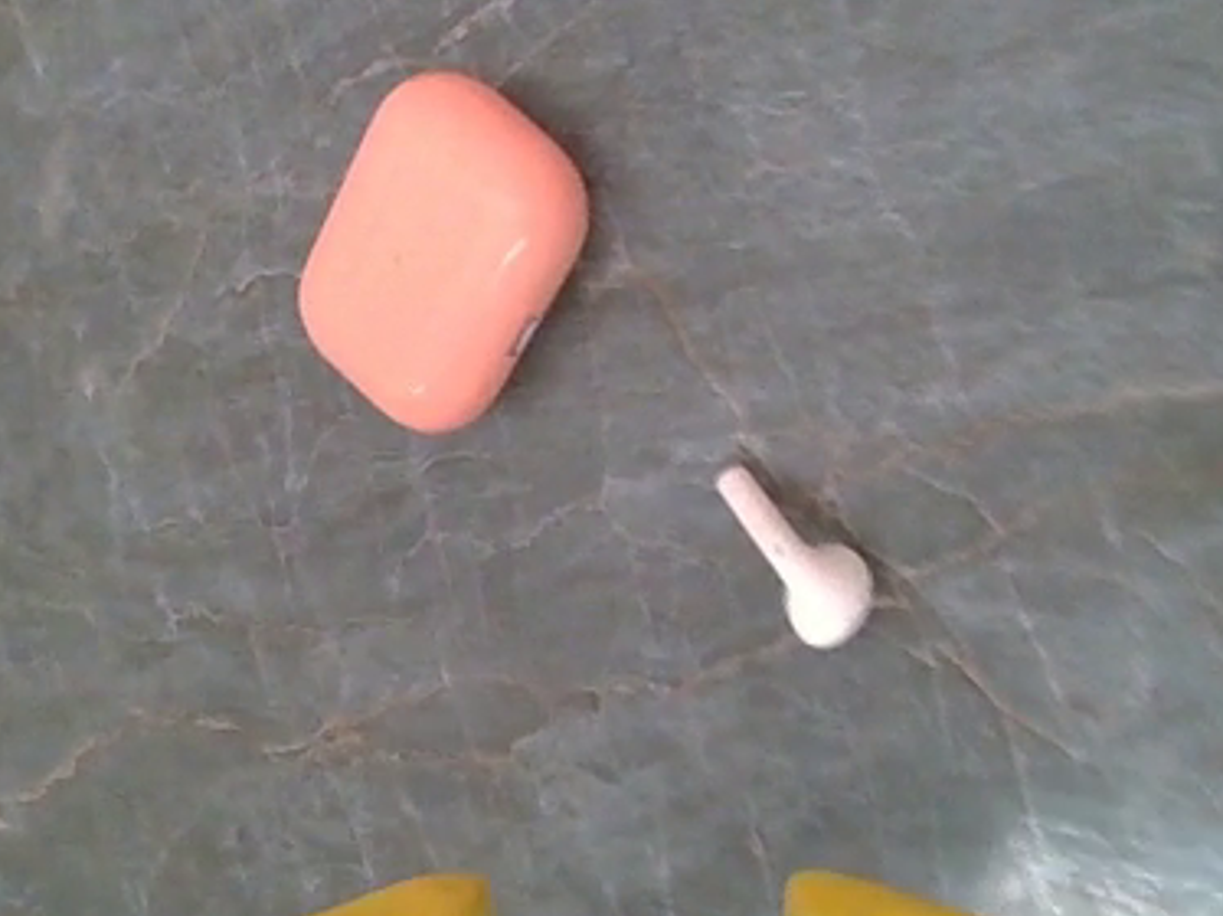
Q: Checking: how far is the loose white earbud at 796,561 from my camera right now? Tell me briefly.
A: Its depth is about 20.0 centimeters.
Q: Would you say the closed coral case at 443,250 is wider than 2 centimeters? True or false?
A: True
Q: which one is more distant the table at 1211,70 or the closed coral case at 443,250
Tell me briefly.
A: The closed coral case lies farther out.
